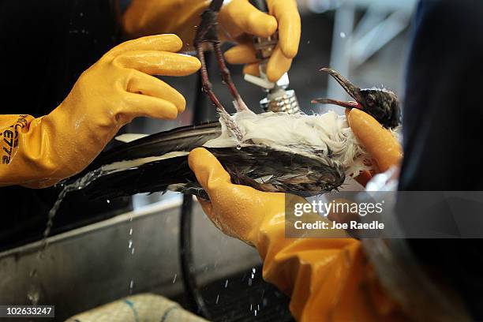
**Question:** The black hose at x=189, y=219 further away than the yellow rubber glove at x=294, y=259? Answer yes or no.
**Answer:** Yes.

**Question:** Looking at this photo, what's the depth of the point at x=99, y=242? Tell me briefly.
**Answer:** Roughly 1328 millimeters from the viewpoint.

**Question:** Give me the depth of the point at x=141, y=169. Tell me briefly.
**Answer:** The point at x=141, y=169 sits about 1087 millimeters away.

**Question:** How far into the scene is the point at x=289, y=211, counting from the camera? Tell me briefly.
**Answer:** Roughly 954 millimeters.

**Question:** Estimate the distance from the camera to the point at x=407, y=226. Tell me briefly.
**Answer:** Roughly 821 millimeters from the viewpoint.

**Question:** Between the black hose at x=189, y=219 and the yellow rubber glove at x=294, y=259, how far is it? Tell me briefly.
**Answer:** approx 616 millimeters

